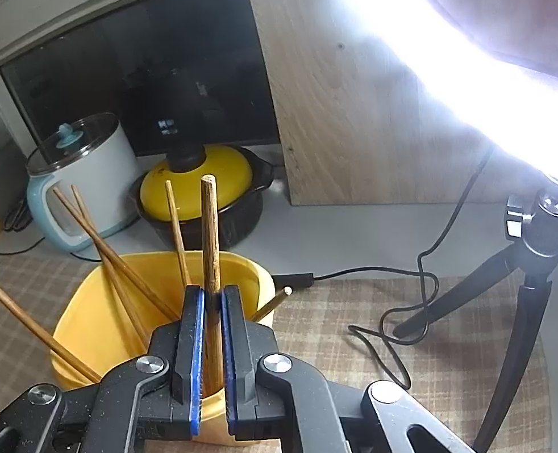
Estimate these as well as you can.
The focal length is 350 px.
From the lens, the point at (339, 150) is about 422 millimetres away.
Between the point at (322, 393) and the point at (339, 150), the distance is 379 millimetres.
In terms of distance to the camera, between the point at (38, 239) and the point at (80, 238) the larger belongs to the point at (38, 239).
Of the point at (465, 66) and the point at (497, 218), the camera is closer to the point at (465, 66).
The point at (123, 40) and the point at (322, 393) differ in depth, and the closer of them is the point at (322, 393).
